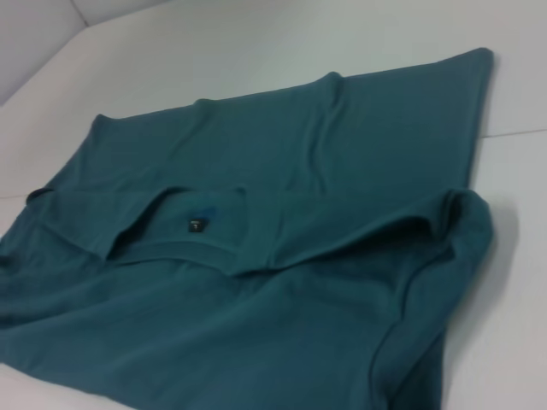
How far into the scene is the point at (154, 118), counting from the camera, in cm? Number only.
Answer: 70.7
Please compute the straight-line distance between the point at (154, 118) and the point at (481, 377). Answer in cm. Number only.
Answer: 55.0
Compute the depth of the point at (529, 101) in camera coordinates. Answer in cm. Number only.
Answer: 43.7
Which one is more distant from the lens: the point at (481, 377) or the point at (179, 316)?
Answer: point at (179, 316)
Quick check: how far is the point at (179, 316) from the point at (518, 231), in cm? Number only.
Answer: 25.2
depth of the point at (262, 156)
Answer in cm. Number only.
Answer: 53.3
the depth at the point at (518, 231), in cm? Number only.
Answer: 34.4
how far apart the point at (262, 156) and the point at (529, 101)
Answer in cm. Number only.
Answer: 24.8
